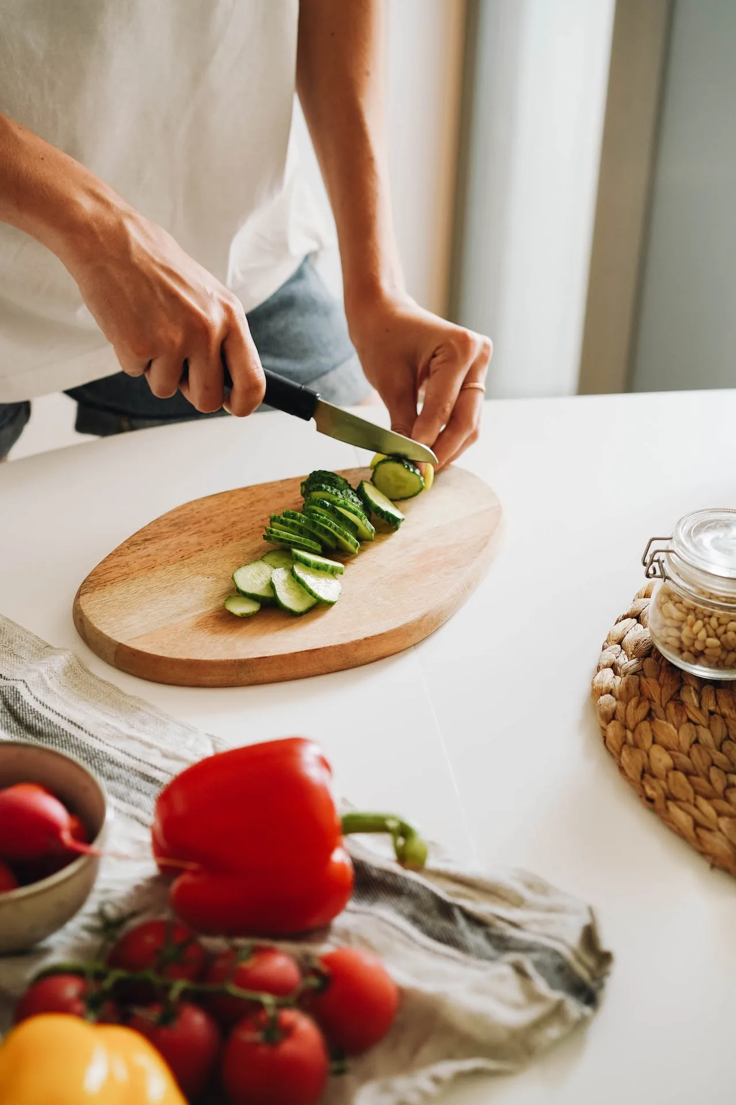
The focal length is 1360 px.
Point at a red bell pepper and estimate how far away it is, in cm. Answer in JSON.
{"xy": [263, 841], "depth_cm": 58.9}
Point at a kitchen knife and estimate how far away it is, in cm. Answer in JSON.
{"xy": [338, 420], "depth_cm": 92.8}
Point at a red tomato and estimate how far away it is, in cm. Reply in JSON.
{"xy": [354, 999], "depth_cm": 55.6}
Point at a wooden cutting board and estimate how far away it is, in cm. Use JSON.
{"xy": [276, 643], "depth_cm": 78.8}
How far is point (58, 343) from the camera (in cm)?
104.6
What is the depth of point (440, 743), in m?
0.723
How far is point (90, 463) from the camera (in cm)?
101.4
